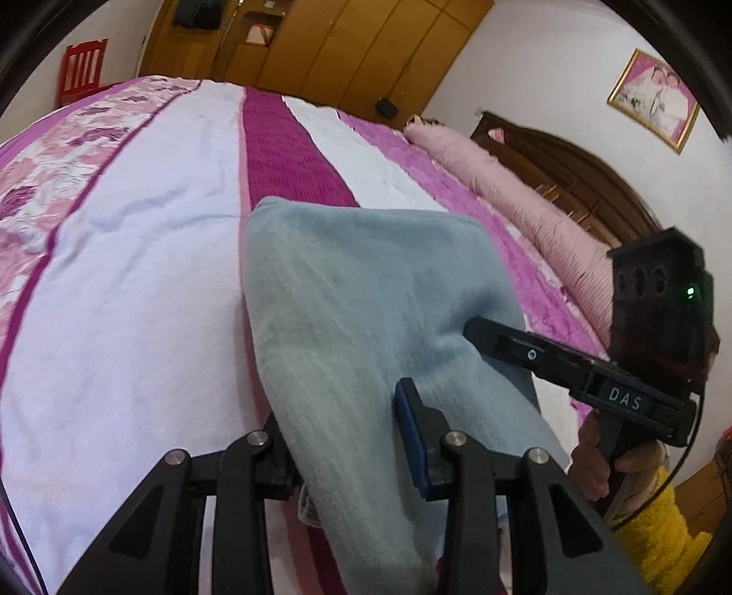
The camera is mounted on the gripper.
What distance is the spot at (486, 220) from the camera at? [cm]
I'd estimate 75.6 cm.
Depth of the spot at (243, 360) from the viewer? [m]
Roughly 0.177 m from the viewpoint.
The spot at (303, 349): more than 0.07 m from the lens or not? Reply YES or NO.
YES
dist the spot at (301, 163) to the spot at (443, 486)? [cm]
Roughly 49.4 cm.
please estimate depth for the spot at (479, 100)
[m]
That's 1.648 m.
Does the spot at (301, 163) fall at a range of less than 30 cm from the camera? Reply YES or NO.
NO
